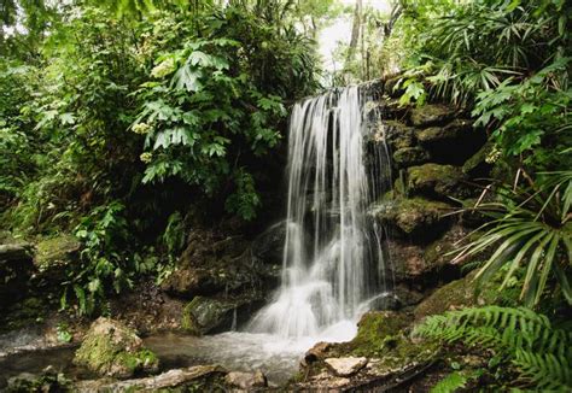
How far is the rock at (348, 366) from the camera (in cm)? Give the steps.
Endpoints: (324, 363), (368, 361)
Actual size ≈ 35.0 cm
Size in the image = √((368 − 324)² + (363 − 361)²) = 44 px
Focal length ≈ 380 px
Depth = focal length × actual size ÷ size in the image = 380 × 35.0 ÷ 44 = 302.3 cm
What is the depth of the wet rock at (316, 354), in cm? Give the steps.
Endpoints: (304, 364), (331, 343)
Actual size ≈ 31.5 cm
Size in the image = √((331 − 304)² + (364 − 343)²) = 34 px
Depth = focal length × actual size ÷ size in the image = 380 × 31.5 ÷ 34 = 352.1 cm
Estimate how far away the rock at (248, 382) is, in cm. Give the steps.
Endpoints: (225, 380), (267, 381)
Actual size ≈ 36.0 cm
Size in the image = √((267 − 225)² + (381 − 380)²) = 42 px
Depth = focal length × actual size ÷ size in the image = 380 × 36.0 ÷ 42 = 325.7 cm
